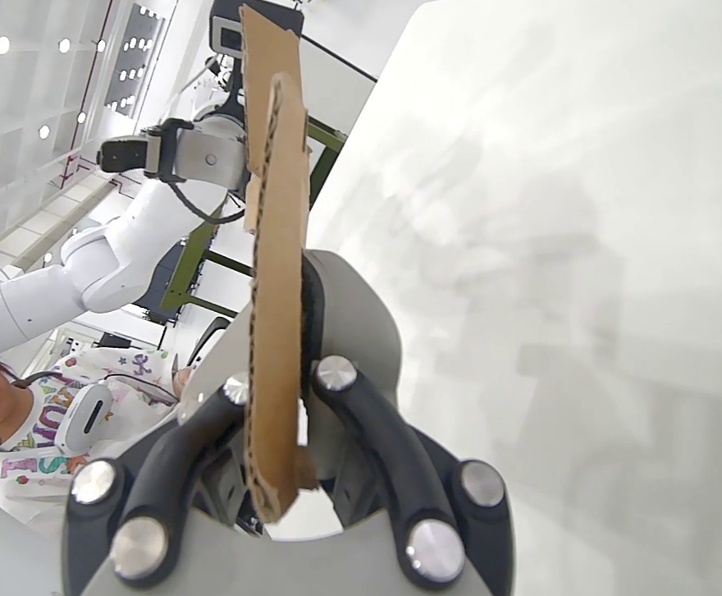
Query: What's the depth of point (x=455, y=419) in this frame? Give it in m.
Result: 0.273 m
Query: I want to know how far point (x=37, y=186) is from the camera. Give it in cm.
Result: 554.5 cm
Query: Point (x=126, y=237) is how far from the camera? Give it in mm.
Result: 476 mm
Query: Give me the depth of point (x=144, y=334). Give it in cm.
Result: 480.6 cm
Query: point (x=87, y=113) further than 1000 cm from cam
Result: nope
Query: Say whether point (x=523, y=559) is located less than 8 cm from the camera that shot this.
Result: nope
